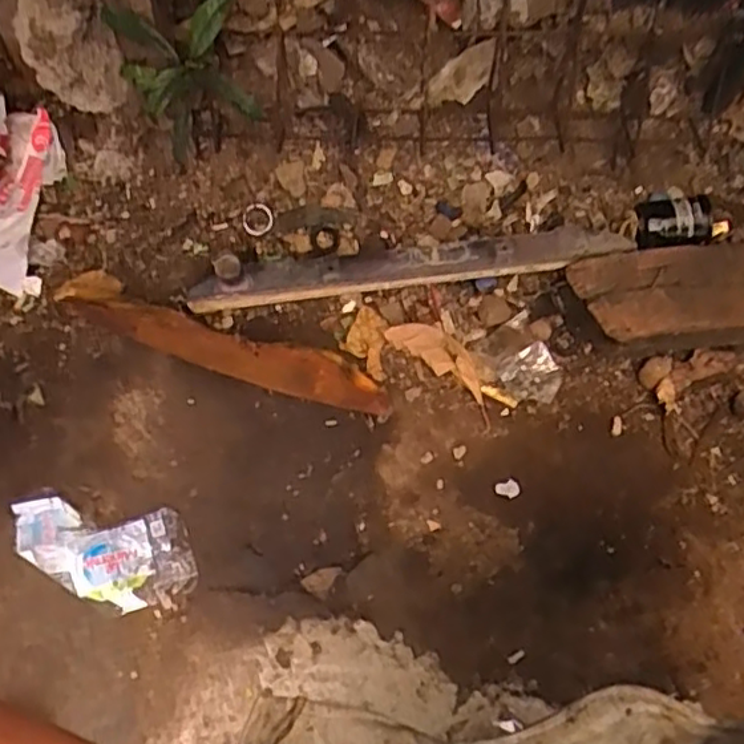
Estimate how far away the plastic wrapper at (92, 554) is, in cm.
88.3
